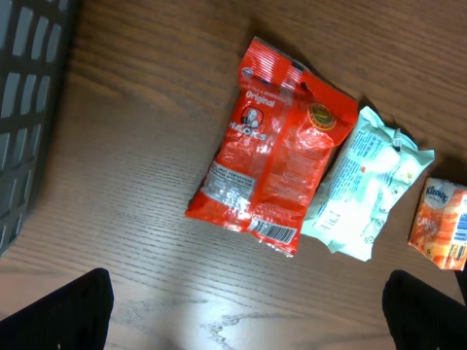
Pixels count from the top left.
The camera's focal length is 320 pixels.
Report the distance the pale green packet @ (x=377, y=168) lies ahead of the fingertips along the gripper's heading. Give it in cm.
19 centimeters

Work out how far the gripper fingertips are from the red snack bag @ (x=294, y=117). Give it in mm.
188 millimeters

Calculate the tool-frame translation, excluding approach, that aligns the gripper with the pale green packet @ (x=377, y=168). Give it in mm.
right: 120 millimeters, down: 48 millimeters

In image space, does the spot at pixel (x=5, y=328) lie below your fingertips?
yes

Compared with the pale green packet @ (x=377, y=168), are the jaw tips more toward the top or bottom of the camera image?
bottom

